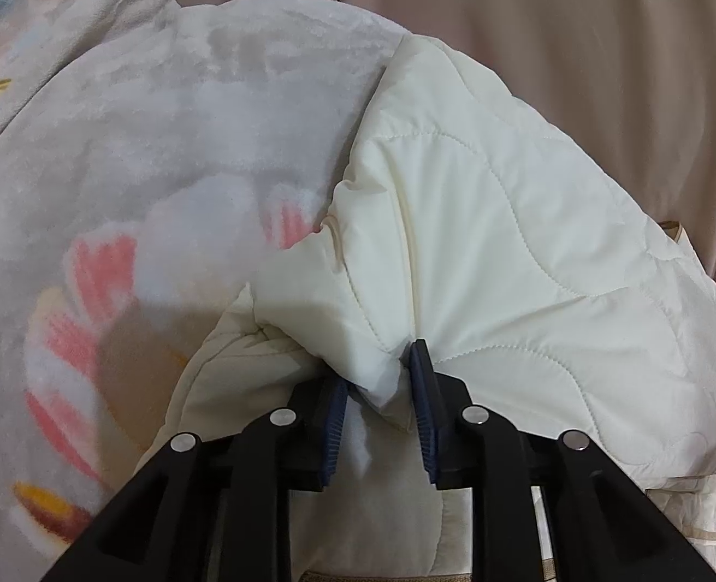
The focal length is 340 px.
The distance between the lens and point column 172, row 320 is 11.6 cm.
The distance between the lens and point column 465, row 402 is 8.5 cm.
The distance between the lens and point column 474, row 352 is 12.7 cm.
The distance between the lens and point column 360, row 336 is 10.4 cm.
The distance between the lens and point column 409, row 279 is 12.2 cm.
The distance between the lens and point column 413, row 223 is 13.1 cm.
